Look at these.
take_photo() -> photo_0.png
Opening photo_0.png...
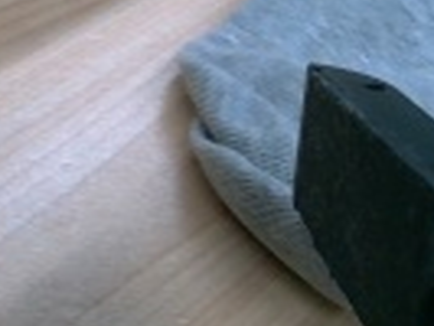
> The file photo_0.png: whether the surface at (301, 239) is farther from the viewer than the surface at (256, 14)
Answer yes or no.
no
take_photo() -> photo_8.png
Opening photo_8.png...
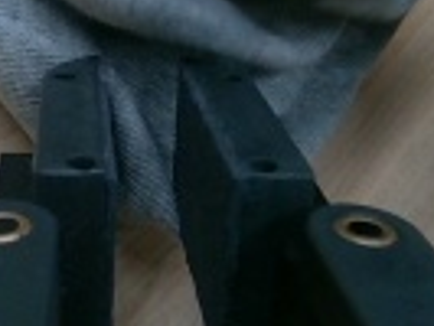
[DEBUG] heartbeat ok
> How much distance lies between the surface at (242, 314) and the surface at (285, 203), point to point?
~1.3 cm
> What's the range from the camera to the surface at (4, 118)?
~11.1 cm
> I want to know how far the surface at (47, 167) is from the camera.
~7.2 cm
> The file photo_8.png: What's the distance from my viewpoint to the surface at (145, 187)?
~9.7 cm
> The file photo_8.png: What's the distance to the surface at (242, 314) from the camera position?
~7.8 cm
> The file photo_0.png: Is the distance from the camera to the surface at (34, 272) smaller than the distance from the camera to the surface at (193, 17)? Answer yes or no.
yes
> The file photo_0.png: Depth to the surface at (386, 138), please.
~8.3 cm
